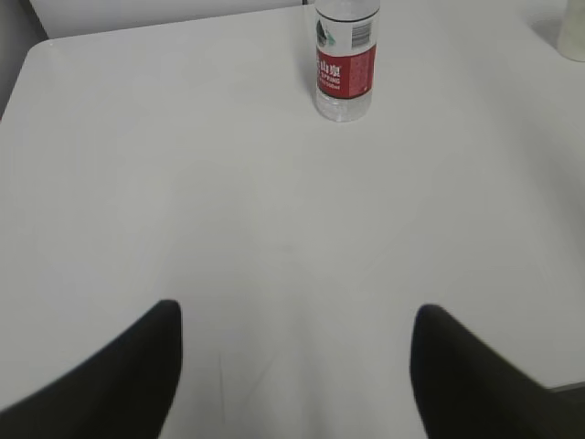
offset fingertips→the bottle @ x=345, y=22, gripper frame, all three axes Right 4.3 cm / up 8.3 cm / forward 34.0 cm
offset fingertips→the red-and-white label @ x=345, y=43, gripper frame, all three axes Right 4.5 cm / up 6.5 cm / forward 35.1 cm
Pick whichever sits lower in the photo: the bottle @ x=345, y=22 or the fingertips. The fingertips
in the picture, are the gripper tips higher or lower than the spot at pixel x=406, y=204 Lower
